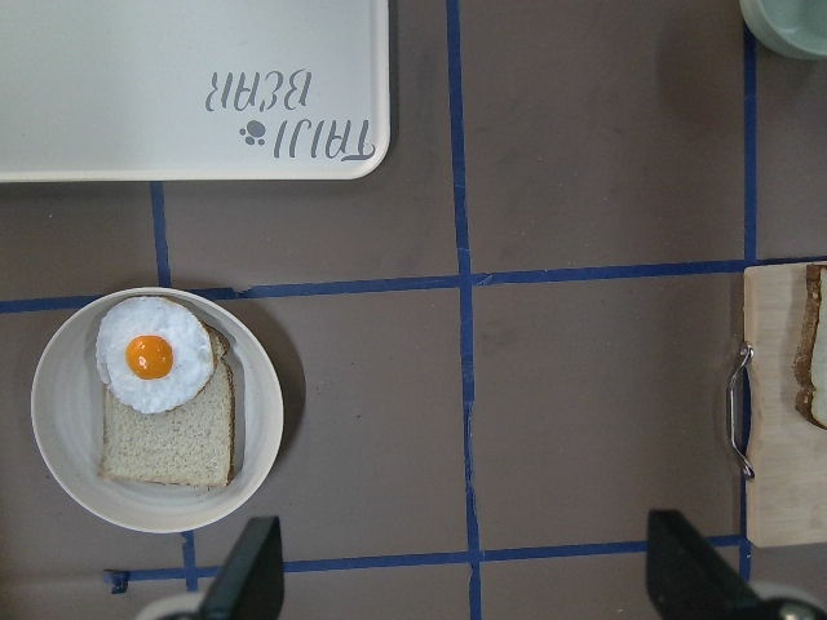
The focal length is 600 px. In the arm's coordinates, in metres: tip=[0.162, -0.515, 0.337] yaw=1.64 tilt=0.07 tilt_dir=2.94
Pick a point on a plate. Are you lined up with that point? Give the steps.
Plate: pixel (67, 388)
Spot straight below the gripper: (424, 362)
Error right in the image ≈ -0.292 m
Error up in the image ≈ -0.013 m
Image right, in the arm's axes = (cos(yaw), sin(yaw)) = (cos(1.64), sin(1.64)) = (-0.069, 0.998)
Image up, in the arm's axes = (-sin(yaw), cos(yaw)) = (-0.998, -0.069)
Move = error right * image right + error up * image up = -0.292 * (-0.069, 0.998) + (-0.013) * (-0.998, -0.069) = (0.033, -0.291) m
New position = tip + move = (0.162, -0.515) + (0.033, -0.291) = (0.195, -0.806) m
Distance to move = sqrt(0.033^2 + (-0.291)^2) = 0.293 m
Lined up (within 0.02 m)? 0.293 >= 0.02, so no
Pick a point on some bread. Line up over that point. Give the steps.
Bread: pixel (178, 446)
Spot straight below the gripper: (424, 362)
Error right in the image ≈ -0.201 m
Error up in the image ≈ -0.062 m
Image right, in the arm's axes = (cos(yaw), sin(yaw)) = (cos(1.64), sin(1.64)) = (-0.069, 0.998)
Image up, in the arm's axes = (-sin(yaw), cos(yaw)) = (-0.998, -0.069)
Move = error right * image right + error up * image up = -0.201 * (-0.069, 0.998) + (-0.062) * (-0.998, -0.069) = (0.076, -0.196) m
New position = tip + move = (0.162, -0.515) + (0.076, -0.196) = (0.238, -0.711) m
Distance to move = sqrt(0.076^2 + (-0.196)^2) = 0.210 m
Lined up already (within 0.02 m)? 0.210 >= 0.02, so no
